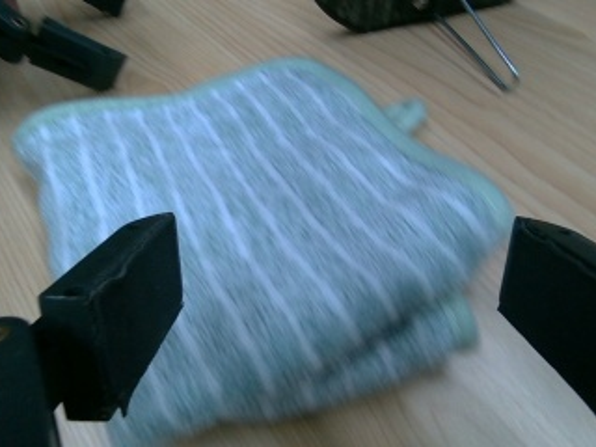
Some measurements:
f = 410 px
Query: Work out how far the spot at pixel <265, 326> is from the folded cloth at <257, 231>.
Result: ~36 mm
Query: Of the spot at pixel <250, 347> and the folded cloth at <257, 231>, which sits deeper in the scene?
Result: the folded cloth at <257, 231>
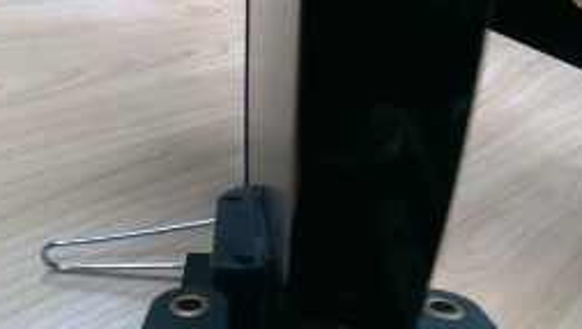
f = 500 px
Query: Work out how far the spot at pixel <557, 83> is from the spot at pixel <169, 100>.
Result: ~369 mm
Query: Of the spot at pixel <557, 83> and the tray at <371, 95>, which sits deeper in the scene?
Result: the spot at pixel <557, 83>
